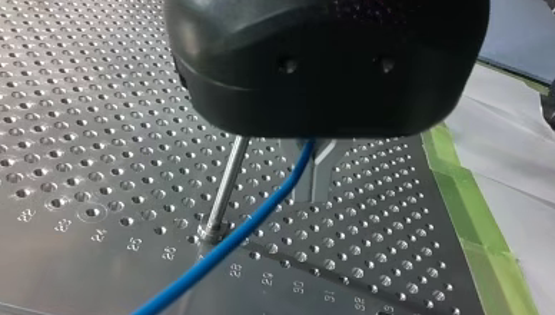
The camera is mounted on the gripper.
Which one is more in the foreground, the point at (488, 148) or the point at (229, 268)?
the point at (229, 268)
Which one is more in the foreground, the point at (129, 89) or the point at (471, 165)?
the point at (129, 89)
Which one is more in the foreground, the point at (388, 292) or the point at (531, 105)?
the point at (388, 292)
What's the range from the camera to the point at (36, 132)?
approximately 29.4 cm
